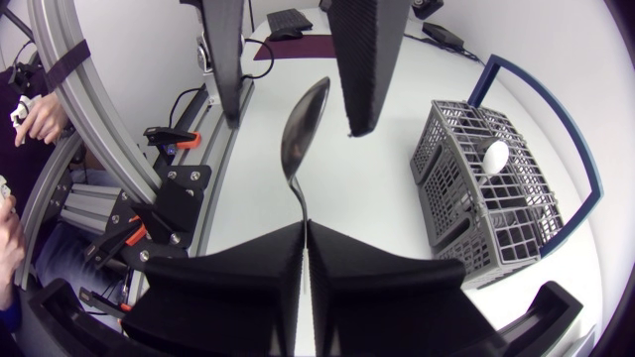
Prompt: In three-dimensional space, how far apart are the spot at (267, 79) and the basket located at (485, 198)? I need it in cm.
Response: Roughly 51.4 centimetres in a straight line.

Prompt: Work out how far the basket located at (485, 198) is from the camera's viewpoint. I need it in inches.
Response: Around 6.0 inches.

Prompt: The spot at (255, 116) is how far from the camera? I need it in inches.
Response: Maybe 16.7 inches.

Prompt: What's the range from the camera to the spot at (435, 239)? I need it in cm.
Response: Looks like 23.5 centimetres.

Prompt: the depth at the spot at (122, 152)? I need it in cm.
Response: 15.2 centimetres from the camera.

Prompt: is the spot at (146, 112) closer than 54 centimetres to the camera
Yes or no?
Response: No

